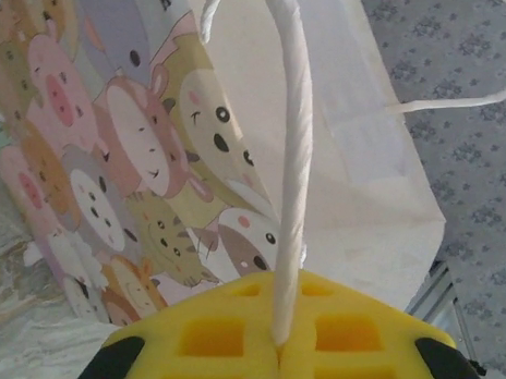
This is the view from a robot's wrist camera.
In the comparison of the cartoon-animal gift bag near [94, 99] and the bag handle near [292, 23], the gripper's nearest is the bag handle.
